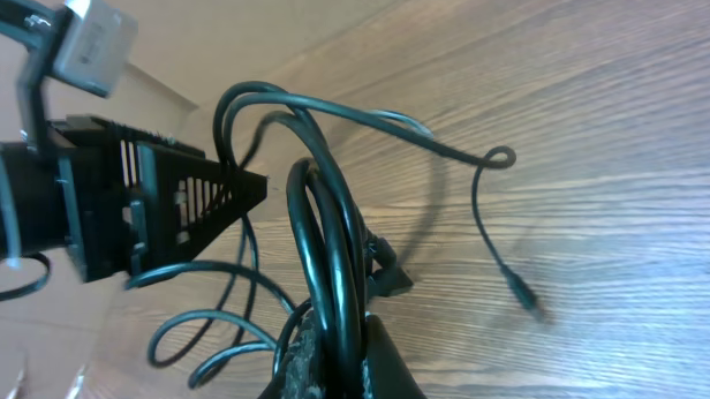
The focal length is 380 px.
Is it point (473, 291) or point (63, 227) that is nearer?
point (63, 227)

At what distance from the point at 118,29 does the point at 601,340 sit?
0.364 meters

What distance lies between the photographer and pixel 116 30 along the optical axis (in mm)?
179

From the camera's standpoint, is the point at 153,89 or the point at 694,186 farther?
the point at 153,89

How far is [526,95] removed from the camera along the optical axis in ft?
1.297

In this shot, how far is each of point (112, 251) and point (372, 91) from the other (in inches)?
17.88

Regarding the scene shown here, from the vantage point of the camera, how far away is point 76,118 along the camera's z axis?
227 millimetres

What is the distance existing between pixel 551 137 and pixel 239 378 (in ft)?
1.579

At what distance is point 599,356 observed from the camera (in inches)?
10.67

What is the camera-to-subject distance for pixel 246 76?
34.66 inches

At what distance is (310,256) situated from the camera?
3.19 inches

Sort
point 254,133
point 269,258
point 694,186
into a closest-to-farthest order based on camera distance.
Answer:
point 694,186 → point 269,258 → point 254,133

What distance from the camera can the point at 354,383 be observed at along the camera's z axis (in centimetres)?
7.2

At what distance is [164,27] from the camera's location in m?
0.784

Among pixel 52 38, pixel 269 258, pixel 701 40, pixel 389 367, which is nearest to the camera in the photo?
pixel 389 367

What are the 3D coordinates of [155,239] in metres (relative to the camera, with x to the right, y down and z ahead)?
(-0.094, 0.019, 0.176)

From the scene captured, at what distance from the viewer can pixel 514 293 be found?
0.325m

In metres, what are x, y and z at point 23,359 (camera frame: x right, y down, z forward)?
(-0.669, 0.322, 0.755)

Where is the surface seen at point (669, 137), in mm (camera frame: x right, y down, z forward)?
(253, -50, 296)

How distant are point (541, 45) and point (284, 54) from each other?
54.2cm

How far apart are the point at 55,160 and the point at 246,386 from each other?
411 mm

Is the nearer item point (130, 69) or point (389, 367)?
point (389, 367)

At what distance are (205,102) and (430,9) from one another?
2.279ft
